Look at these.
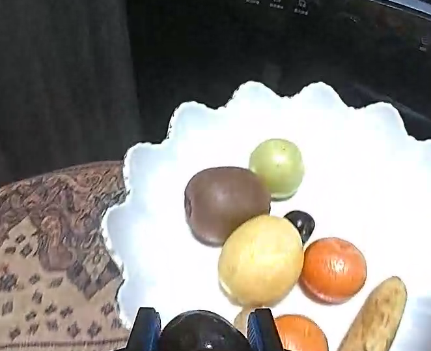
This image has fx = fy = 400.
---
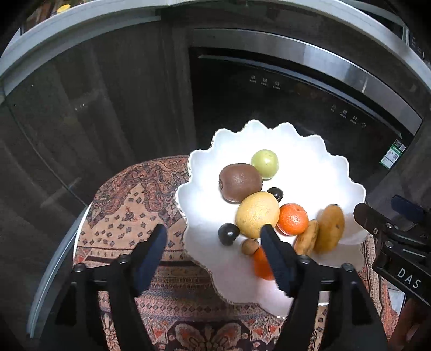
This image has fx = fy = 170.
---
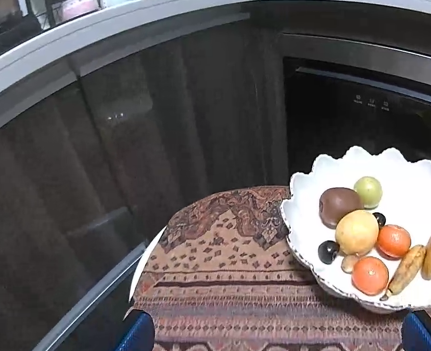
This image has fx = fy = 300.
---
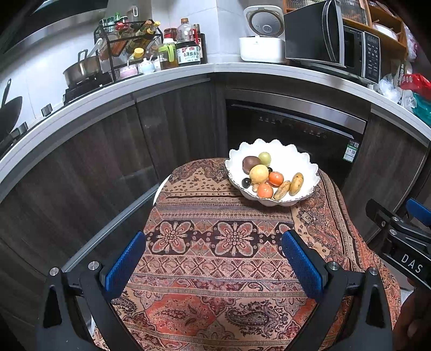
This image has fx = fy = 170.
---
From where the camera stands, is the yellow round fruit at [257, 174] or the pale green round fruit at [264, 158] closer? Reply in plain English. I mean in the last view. The nearer one is the yellow round fruit.
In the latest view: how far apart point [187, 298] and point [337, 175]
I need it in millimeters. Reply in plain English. It comes to 680 millimeters.
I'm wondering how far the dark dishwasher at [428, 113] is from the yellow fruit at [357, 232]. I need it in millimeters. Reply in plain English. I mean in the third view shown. It's about 288 millimeters.
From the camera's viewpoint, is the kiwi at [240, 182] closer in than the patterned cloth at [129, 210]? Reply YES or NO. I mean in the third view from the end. YES
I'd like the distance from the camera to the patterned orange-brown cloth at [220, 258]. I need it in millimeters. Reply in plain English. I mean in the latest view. 332 millimeters from the camera.
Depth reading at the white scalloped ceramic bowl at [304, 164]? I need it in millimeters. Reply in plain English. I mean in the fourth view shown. It's about 481 millimeters away.
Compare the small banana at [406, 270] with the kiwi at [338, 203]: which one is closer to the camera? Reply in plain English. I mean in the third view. Pretty sure it's the small banana.
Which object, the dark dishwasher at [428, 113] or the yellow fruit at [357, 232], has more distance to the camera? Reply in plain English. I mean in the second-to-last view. My answer is the dark dishwasher.
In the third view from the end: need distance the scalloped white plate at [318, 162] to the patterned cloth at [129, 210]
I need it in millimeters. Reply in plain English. I'd say 337 millimeters.
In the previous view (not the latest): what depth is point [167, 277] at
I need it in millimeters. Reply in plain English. 405 millimeters or so.
